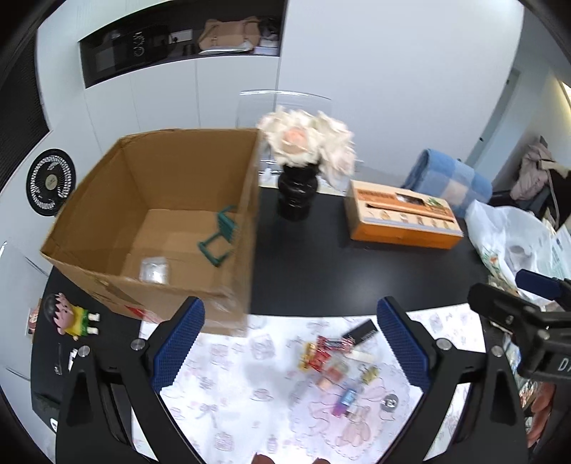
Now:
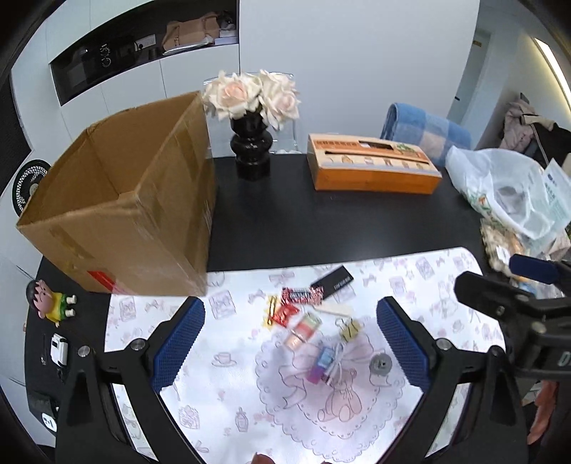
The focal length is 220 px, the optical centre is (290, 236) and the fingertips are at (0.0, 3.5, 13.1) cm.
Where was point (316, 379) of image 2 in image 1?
[339, 413]
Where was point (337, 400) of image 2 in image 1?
[352, 430]
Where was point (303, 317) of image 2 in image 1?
[334, 363]
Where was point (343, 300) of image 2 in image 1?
[367, 349]
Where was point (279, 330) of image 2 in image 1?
[313, 373]
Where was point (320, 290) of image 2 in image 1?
[350, 341]
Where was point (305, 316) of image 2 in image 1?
[336, 362]
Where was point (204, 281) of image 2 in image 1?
[245, 323]
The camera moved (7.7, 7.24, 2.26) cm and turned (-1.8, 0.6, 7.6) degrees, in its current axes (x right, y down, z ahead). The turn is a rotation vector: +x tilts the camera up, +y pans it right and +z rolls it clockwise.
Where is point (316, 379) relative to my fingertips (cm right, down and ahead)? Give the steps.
Match in image 1: (339, 413)
Lens distortion: too large to triangulate
Depth by eye ≈ 24.7 cm
Right of the camera ≈ 3.5 cm
Down from the camera ≈ 19.1 cm
From the fingertips = (right, down, depth) - fingertips = (3.5, 19.1, 24.7) - (0.0, 3.5, 13.1) = (3.5, 15.6, 11.6) cm
If I closed now, would that point be between the fingertips? no
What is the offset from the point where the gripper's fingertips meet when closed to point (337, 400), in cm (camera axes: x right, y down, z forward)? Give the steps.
Match in image 1: (352, 430)
Lens distortion: too large to triangulate
Depth by eye ≈ 23.4 cm
Right of the camera ≈ 6.4 cm
Down from the camera ≈ 22.6 cm
From the fingertips = (right, down, depth) - fingertips = (6.4, 22.6, 23.4) - (0.0, 3.5, 13.1) = (6.4, 19.1, 10.3) cm
If I closed now, would that point be between the fingertips? no
